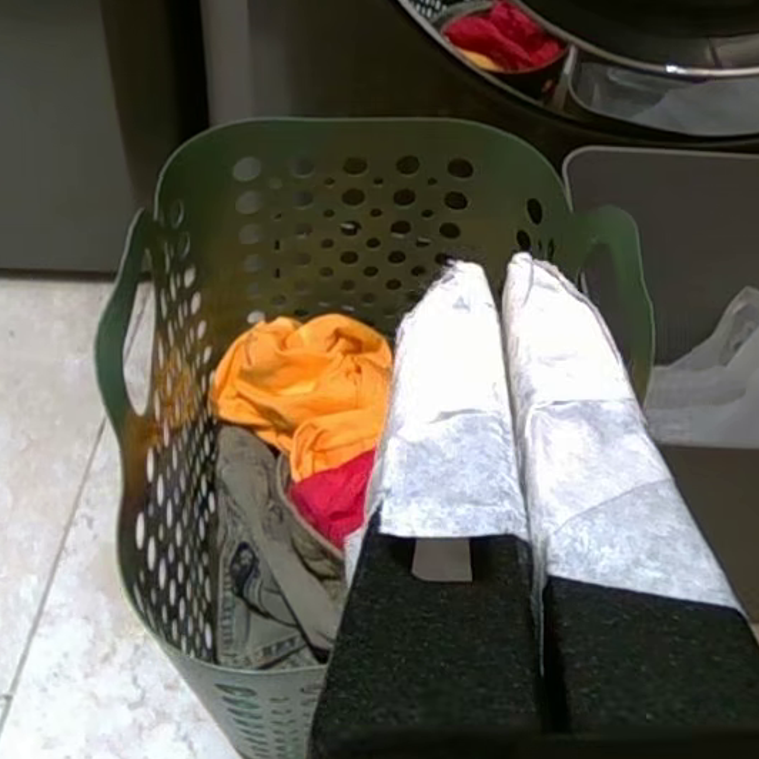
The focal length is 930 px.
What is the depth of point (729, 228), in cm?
72.8
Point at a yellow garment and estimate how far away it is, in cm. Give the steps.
Location: (300, 384)
Opposite edges: (265, 441), (362, 324)
Size in the image = √((362 - 265)² + (441 - 324)²) = 152 px
Real size ≈ 11.9 cm
Distance from the camera = focal length · real size / size in the image = 930 · 11.9 / 152 = 72.8 cm
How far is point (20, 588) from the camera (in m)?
0.712
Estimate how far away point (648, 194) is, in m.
0.697
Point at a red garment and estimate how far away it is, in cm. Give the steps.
Location: (497, 34)
Opposite edges: (464, 15), (554, 59)
Size in the image = √((554 - 464)² + (59 - 15)²) = 100 px
Real size ≈ 7.2 cm
Distance from the camera = focal length · real size / size in the image = 930 · 7.2 / 100 = 67.0 cm
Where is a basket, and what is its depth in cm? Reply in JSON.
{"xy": [313, 213], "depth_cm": 69.3}
